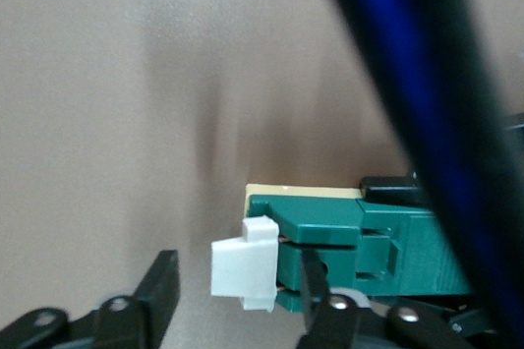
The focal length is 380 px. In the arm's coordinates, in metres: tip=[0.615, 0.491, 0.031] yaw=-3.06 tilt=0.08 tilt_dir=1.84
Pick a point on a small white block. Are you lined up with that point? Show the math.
Small white block: pixel (244, 269)
Where the gripper would land: (237, 272)
Offset right in the picture ≈ 0.003 m
Offset up in the picture ≈ 0.007 m
Picture right, in the arm's axes = (cos(yaw), sin(yaw)) = (cos(-3.06), sin(-3.06)) = (-0.997, -0.082)
Picture up, in the arm's axes = (-sin(yaw), cos(yaw)) = (0.082, -0.997)
Move = offset right × picture right + offset up × picture up = 0.003 × (-0.997, -0.082) + 0.007 × (0.082, -0.997) = (-0.002, -0.007) m
Goal = tip + move = (0.615, 0.491) + (-0.002, -0.007) = (0.613, 0.484) m
Distance to move = √((-0.002)² + (-0.007)²) = 0.007 m
Lined up (within 0.02 m)? 0.007 < 0.02, so yes
